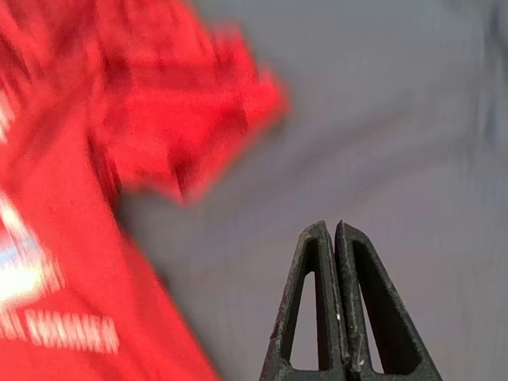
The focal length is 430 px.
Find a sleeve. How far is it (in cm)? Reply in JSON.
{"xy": [189, 97], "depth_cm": 31.2}
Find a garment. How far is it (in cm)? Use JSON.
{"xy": [55, 99], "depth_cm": 32.1}
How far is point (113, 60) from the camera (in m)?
0.320
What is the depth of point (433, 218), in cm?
31.5
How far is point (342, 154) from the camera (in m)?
0.319
